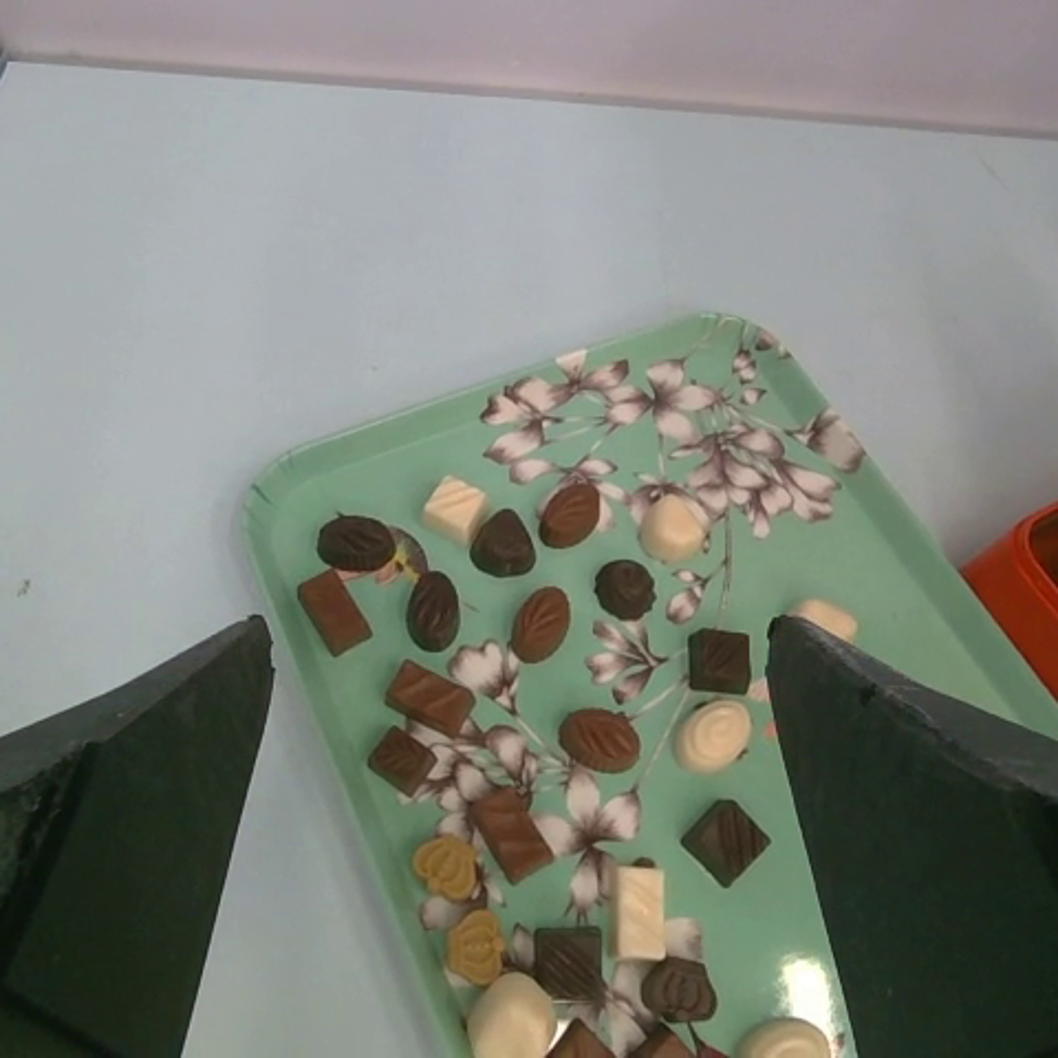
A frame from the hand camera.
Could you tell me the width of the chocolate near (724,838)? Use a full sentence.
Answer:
Width-wise, the chocolate near (724,838) comes in at 2.7 cm.
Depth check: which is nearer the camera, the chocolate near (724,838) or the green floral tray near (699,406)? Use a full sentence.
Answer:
Weighing the chocolate near (724,838) against the green floral tray near (699,406) for camera distance, the nearer is the chocolate.
